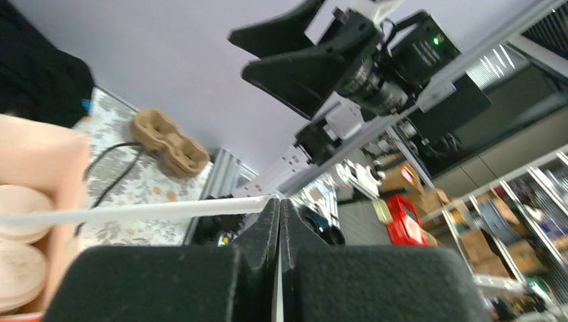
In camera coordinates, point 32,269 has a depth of 14.4 inches.
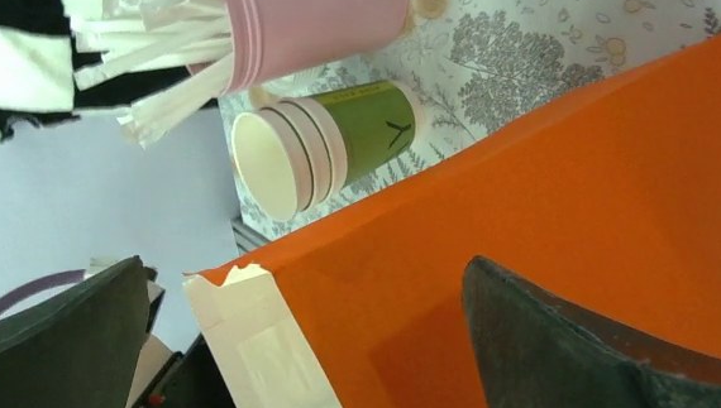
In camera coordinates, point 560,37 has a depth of 13.7 inches.
